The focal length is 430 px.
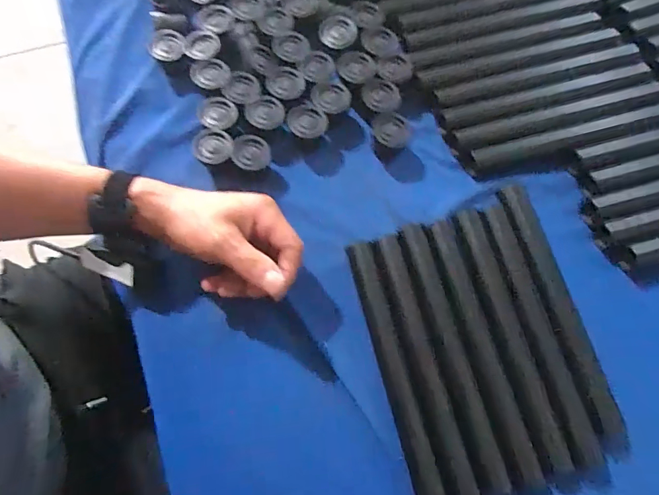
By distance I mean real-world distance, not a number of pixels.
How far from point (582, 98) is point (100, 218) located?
0.47 m

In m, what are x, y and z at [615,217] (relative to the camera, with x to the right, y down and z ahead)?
(0.263, -0.028, 0.414)

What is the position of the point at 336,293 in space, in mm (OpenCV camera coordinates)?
(6, 42, 400)

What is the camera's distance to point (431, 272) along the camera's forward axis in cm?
39.7

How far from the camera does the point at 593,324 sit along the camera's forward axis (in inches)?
15.87

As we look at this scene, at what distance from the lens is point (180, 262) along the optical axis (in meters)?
0.38

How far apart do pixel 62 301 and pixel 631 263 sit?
0.56 metres

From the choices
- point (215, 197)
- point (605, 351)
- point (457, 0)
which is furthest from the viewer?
point (457, 0)

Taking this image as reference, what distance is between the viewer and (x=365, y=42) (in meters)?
0.45

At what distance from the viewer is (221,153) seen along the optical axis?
1.333ft

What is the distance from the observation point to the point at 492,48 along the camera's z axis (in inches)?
18.44

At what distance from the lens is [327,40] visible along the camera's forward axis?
0.45 meters

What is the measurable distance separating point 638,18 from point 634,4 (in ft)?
0.07

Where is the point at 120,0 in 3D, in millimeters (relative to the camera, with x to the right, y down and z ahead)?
(-239, -282, 485)

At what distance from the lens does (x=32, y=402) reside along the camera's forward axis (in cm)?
35.3

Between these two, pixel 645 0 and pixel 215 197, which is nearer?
pixel 215 197

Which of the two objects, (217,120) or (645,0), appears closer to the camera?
(217,120)

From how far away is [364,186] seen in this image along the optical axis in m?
0.43

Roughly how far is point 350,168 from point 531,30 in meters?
0.26

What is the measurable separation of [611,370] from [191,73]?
479mm

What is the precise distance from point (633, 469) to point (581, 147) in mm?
285

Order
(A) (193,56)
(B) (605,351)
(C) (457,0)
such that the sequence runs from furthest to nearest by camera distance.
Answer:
(C) (457,0), (A) (193,56), (B) (605,351)

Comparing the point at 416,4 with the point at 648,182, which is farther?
the point at 416,4
